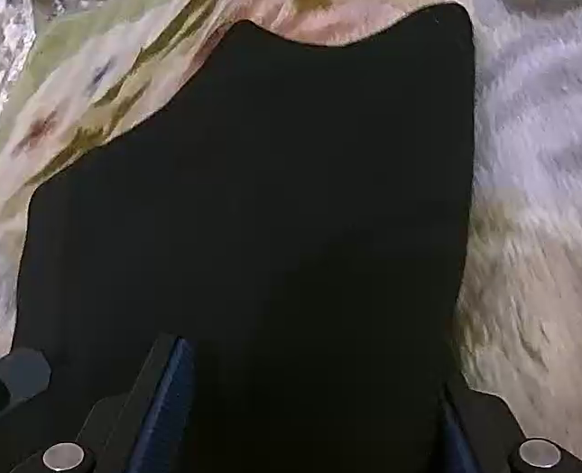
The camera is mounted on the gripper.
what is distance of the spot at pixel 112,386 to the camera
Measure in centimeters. The camera is 16.5 centimeters from the spot at pixel 112,386.
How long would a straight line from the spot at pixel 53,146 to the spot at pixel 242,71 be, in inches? 9.8 inches or so.
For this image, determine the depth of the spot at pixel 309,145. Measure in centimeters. Around 16.4 centimeters.
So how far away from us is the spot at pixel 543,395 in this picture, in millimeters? The depth is 97 millimeters.
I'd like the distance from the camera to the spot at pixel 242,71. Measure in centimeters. About 20.2 centimeters from the camera.
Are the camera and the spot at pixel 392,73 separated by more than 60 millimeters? Yes.
